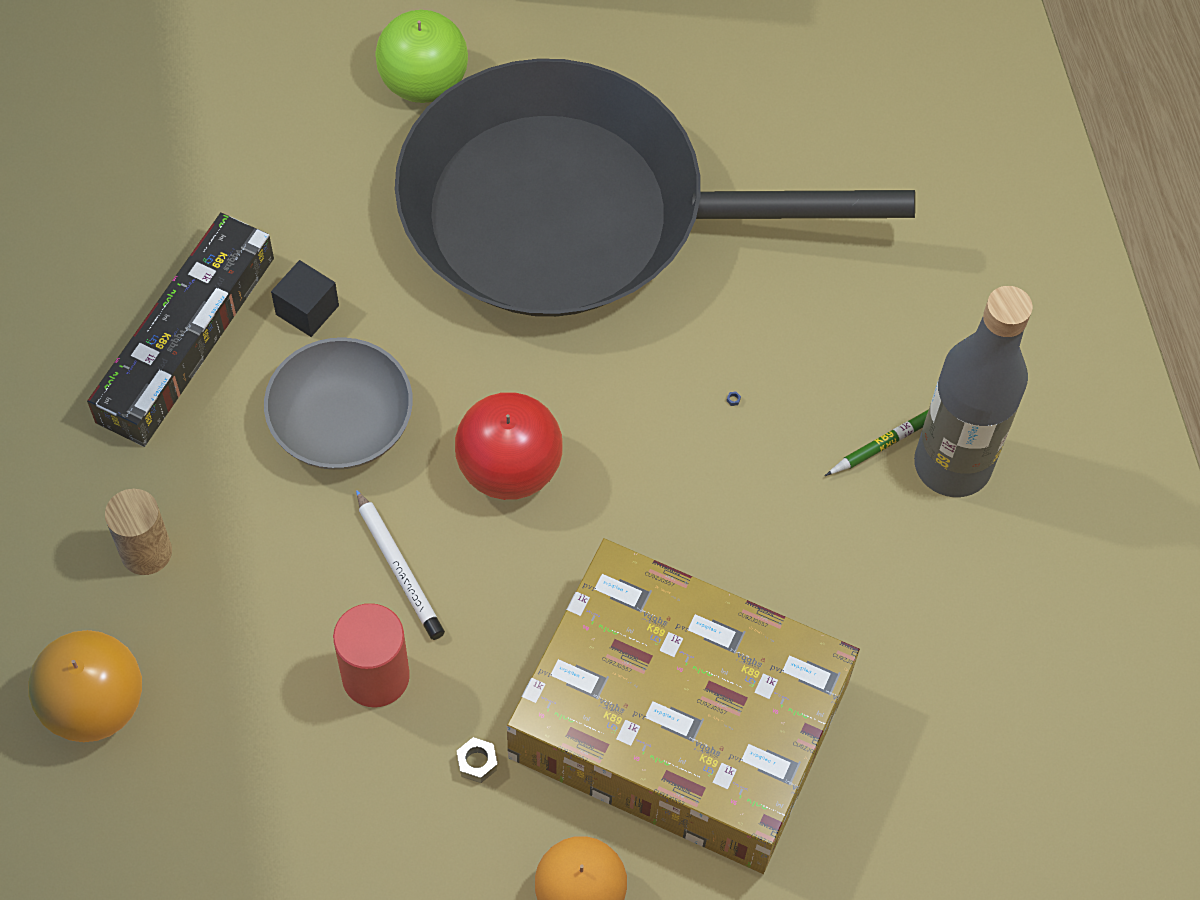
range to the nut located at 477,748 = 158 cm
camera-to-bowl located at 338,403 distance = 171 cm
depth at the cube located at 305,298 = 171 cm
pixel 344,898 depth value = 154 cm
